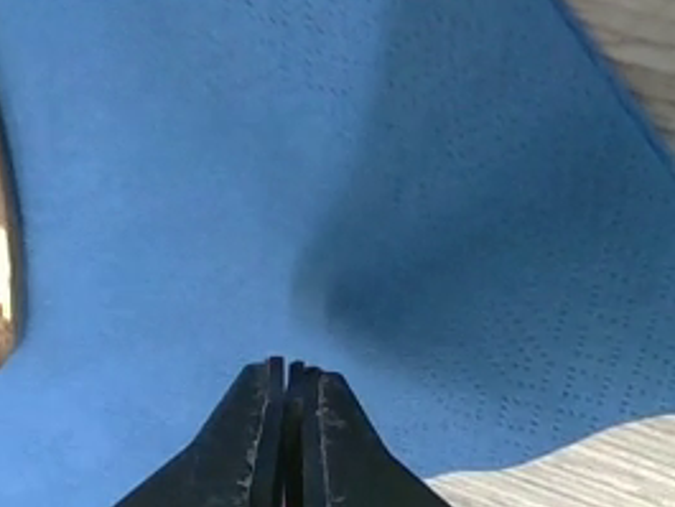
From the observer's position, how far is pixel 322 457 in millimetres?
105

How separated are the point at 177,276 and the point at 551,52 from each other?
0.248 ft

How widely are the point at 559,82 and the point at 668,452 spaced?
6.4 centimetres

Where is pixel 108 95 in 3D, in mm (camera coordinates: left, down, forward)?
(34, -23, 146)

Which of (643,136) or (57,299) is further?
(57,299)

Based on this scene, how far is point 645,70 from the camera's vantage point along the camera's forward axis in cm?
11.5

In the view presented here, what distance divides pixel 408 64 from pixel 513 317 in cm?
4.1

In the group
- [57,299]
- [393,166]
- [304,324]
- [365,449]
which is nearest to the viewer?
[365,449]

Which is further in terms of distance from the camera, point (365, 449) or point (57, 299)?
point (57, 299)

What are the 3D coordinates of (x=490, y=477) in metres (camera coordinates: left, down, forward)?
(-0.026, 0.038, 0.169)

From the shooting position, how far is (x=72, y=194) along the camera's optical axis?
16.3cm

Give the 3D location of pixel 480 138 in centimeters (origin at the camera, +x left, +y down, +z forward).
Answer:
(-1.8, -1.5, 12.9)

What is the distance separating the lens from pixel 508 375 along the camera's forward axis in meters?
0.153

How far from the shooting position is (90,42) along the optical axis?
141mm

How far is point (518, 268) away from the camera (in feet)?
0.457

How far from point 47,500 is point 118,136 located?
11.5 centimetres

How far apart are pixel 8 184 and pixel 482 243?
79 millimetres

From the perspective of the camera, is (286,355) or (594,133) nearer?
(594,133)

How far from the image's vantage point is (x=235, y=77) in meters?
0.136

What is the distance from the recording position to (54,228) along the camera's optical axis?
16.9 centimetres

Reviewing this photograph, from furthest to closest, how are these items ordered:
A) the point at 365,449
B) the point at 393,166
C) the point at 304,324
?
the point at 304,324 > the point at 393,166 > the point at 365,449

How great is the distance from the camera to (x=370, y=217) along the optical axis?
143 millimetres
